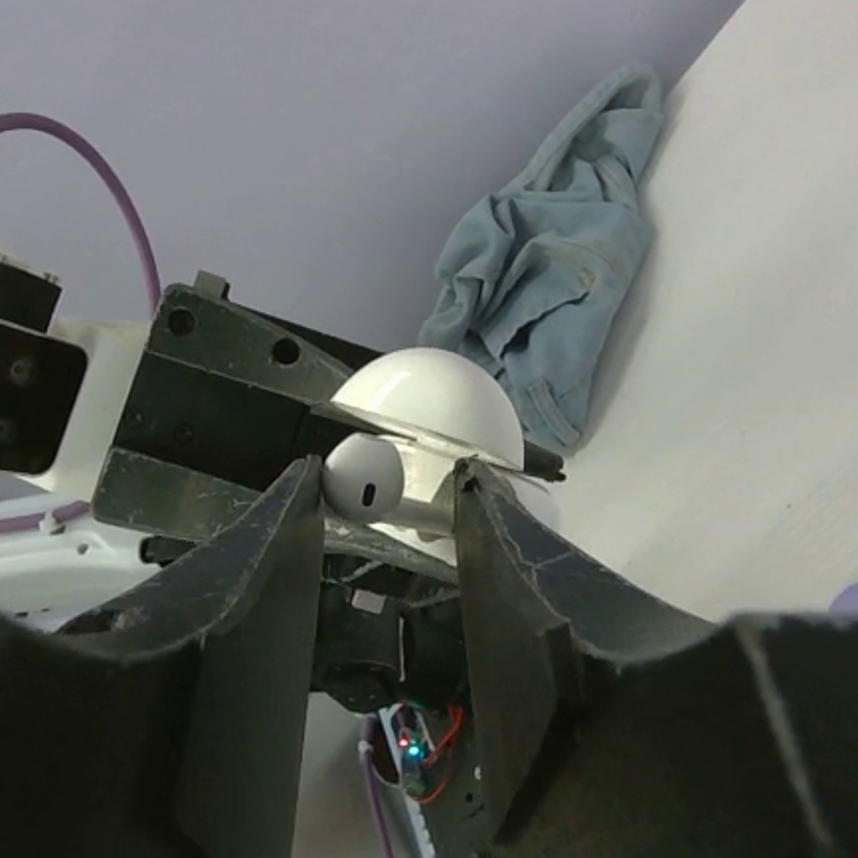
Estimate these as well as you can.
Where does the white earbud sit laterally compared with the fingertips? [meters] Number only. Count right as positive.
-0.005
